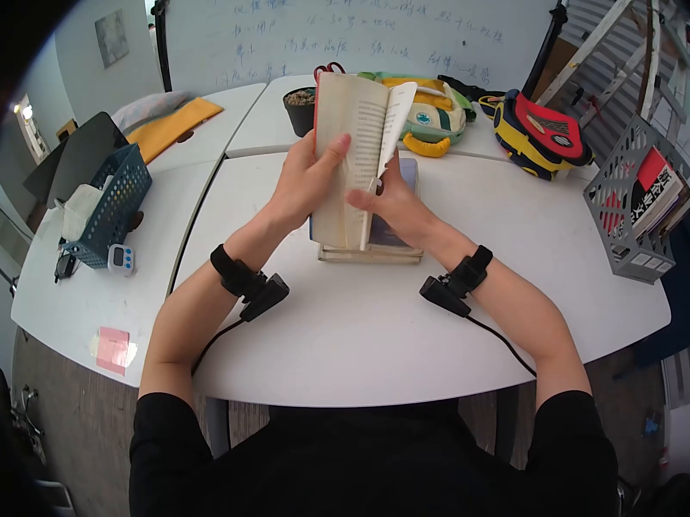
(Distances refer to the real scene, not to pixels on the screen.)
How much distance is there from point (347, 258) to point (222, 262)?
180mm

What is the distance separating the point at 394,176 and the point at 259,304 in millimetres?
230

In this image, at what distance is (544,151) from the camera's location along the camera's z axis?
436 mm

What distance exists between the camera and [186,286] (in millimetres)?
264

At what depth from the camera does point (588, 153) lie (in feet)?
1.300

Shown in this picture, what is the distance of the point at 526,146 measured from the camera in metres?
0.458

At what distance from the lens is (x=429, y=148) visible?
20.29 inches

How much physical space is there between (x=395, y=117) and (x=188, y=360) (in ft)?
1.236

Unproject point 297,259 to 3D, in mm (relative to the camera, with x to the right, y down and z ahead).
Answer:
(-73, 2, 402)

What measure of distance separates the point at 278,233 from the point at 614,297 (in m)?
0.637

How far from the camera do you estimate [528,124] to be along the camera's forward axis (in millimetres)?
444

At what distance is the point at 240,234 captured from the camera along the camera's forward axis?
0.273m

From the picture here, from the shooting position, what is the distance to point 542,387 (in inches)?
8.66

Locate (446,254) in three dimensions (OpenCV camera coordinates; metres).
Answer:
(0.119, -0.005, 0.297)

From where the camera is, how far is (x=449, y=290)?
1.058ft

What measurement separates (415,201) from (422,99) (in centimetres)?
45.8

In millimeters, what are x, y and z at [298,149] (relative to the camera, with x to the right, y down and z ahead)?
(-54, -119, 272)

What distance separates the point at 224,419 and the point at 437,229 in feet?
1.491
